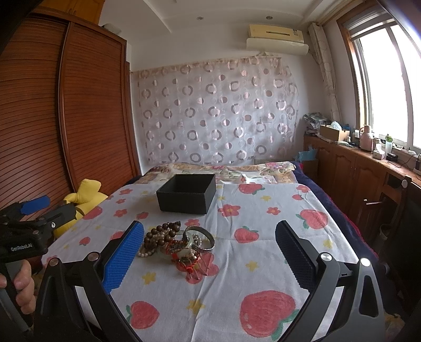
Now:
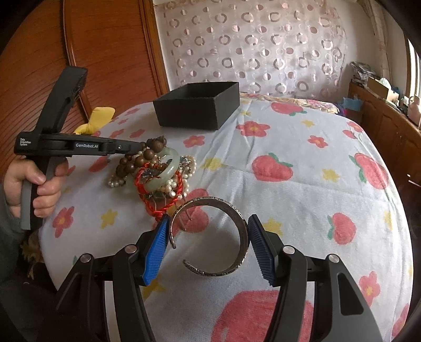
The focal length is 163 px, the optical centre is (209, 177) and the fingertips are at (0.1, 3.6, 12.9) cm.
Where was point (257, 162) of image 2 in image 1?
[236, 233]
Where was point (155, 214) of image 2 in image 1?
[187, 269]
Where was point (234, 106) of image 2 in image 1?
[213, 194]
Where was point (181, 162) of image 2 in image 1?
[194, 238]
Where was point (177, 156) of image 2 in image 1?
[190, 235]
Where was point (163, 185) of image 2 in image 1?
[187, 253]
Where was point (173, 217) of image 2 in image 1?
[198, 270]
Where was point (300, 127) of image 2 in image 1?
[260, 203]
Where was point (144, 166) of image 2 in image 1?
[170, 242]
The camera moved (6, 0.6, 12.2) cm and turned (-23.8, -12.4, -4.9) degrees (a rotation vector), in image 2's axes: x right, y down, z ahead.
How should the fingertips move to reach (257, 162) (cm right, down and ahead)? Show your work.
Match in image 1: (236, 233)
Lens distortion: small
With the camera's turn undone = (236, 233) rotated by (23.8, 12.4, 4.9) degrees = (270, 168)
Parallax in x = 270 - 257 = 13 px
Pixels from centre = 270 - 209 = 61 px
Depth = (focal length * move right - pixels from centre * move ahead) / parallax = (163 * 6 - 61 * 12.2) / 13 = (978 - 744.2) / 13 = 233.8 / 13 = 18.0 cm
Right of the camera = (x - centre x) * depth / focal length = (257 - 209) * 18.0 / 163 = 5.3 cm
Down from the camera = (y - centre y) * depth / focal length = (162 - 177) * 18.0 / 163 = -1.7 cm
From the fingertips = (right, down, depth) - fingertips = (5.3, -1.7, 18.0) - (0.1, 3.6, 12.9) = (5.2, -5.3, 5.1) cm
Would the fingertips close on that exact spot? no
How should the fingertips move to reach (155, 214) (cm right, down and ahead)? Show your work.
Match in image 1: (187, 269)
Lens distortion: noticeable, but triangulation still works here
With the camera's turn undone = (187, 269) rotated by (23.8, 12.4, 4.9) degrees = (219, 192)
Parallax in x = 219 - 155 = 64 px
Pixels from centre = 219 - 209 = 10 px
Depth = (focal length * move right - pixels from centre * move ahead) / parallax = (163 * 6 - 10 * 12.2) / 64 = (978 - 122) / 64 = 856 / 64 = 13.4 cm
Right of the camera ~ -4.8 cm
Down from the camera ~ 3.2 cm
From the fingertips = (right, down, depth) - fingertips = (-4.8, 3.2, 13.4) - (0.1, 3.6, 12.9) = (-4.9, -0.4, 0.5) cm
Would the fingertips close on that exact spot? maybe
